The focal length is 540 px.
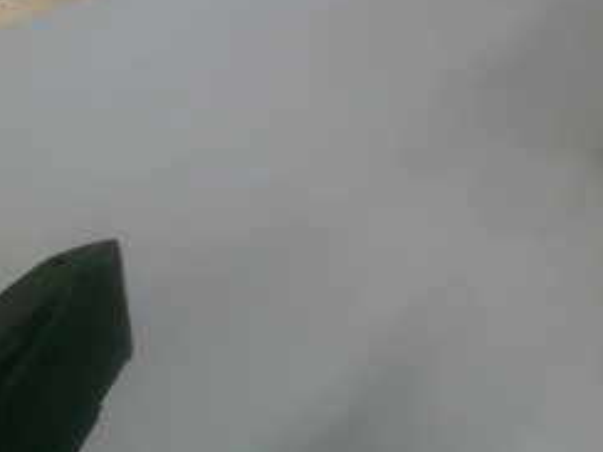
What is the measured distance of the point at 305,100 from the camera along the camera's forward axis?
0.909 ft

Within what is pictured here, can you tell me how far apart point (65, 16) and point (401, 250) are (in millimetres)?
287

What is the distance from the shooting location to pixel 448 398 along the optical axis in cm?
16.5

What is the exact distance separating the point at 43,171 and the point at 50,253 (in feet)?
0.173

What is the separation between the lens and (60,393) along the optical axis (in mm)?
73

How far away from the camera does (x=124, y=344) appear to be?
91 millimetres

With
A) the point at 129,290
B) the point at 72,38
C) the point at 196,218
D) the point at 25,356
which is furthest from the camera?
the point at 72,38

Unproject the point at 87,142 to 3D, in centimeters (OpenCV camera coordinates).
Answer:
(-10.3, -4.1, 26.3)

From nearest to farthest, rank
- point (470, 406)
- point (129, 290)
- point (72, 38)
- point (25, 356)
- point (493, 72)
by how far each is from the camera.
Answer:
point (25, 356), point (470, 406), point (129, 290), point (493, 72), point (72, 38)

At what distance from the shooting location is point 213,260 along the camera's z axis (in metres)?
0.209

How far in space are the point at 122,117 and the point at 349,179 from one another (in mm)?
124

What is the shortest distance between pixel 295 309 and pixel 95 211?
101 millimetres

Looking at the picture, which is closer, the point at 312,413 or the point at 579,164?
the point at 312,413

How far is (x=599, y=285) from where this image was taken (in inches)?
7.49

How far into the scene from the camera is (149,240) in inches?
8.56

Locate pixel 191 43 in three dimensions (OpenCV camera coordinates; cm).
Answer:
(-6.6, -11.0, 32.4)

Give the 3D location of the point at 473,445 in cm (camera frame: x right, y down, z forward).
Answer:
(5.1, 6.5, 15.5)

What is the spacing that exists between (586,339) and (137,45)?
11.25 inches

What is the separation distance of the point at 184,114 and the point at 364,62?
10.3 centimetres

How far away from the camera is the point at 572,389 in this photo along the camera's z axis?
0.165m

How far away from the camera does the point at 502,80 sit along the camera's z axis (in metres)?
0.280

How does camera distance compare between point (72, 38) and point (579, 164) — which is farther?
point (72, 38)

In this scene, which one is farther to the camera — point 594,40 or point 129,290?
point 594,40
